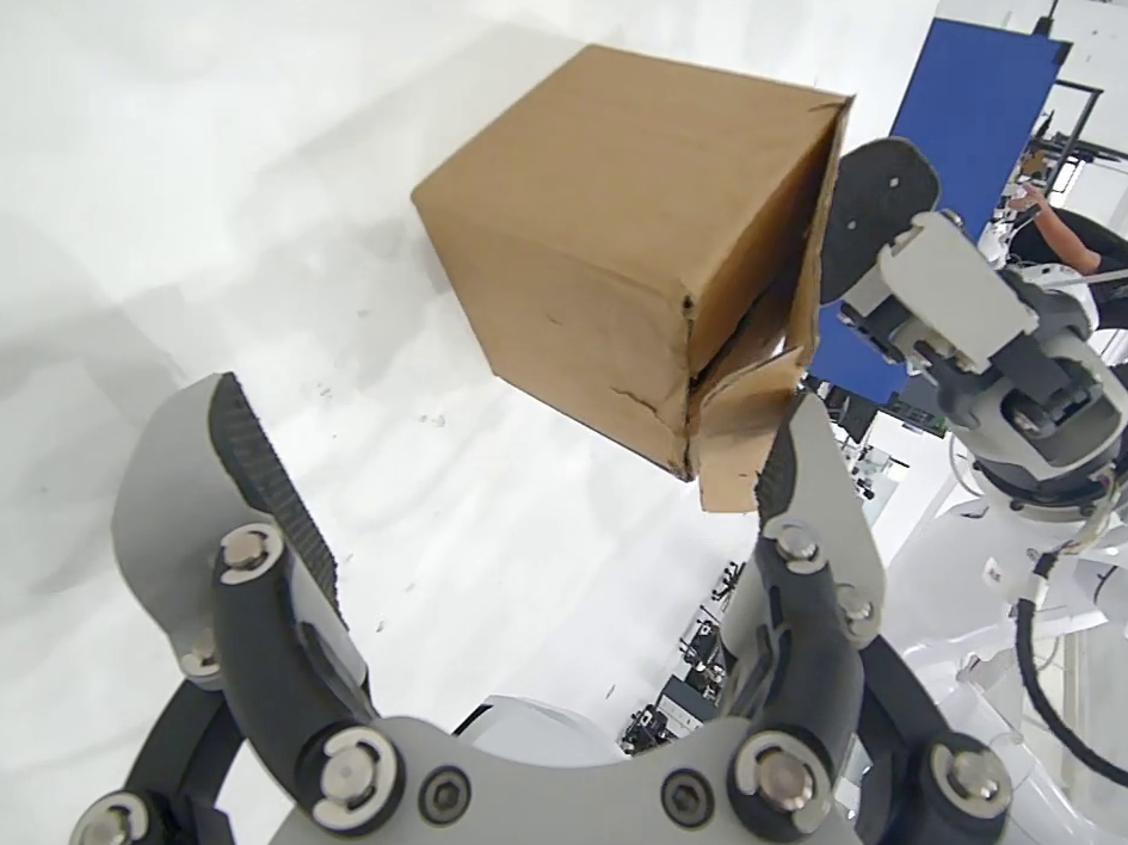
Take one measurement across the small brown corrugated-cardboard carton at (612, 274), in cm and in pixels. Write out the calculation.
Real span: about 10.6 cm
Endpoints: (583, 423), (656, 60)
Span in pixels = sqrt((656 - 583)^2 + (423 - 60)^2) = 370 px
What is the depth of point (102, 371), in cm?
10.5
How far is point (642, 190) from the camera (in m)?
0.129
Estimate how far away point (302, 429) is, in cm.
15.1
